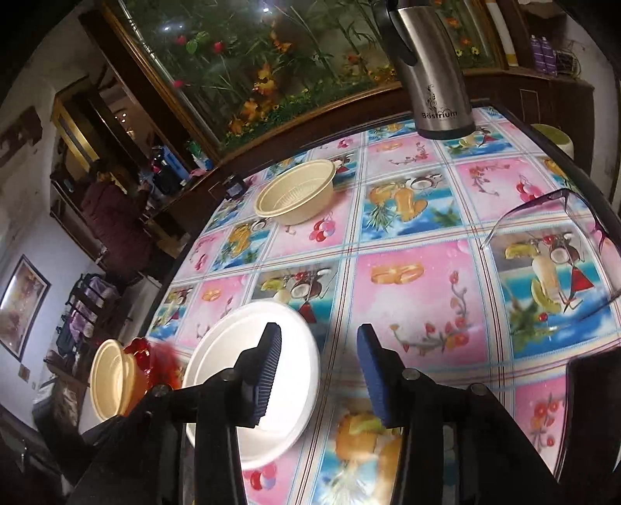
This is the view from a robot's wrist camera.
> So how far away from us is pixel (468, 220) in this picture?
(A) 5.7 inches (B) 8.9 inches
(B) 8.9 inches
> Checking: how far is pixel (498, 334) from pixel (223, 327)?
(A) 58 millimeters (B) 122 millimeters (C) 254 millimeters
(C) 254 millimeters
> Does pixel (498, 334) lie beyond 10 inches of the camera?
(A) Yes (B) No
(B) No
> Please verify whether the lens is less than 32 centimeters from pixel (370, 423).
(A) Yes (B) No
(A) Yes
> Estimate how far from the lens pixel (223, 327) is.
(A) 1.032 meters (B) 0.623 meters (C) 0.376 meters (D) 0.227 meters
(D) 0.227 meters
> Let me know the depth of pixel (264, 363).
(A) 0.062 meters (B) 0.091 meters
(B) 0.091 meters
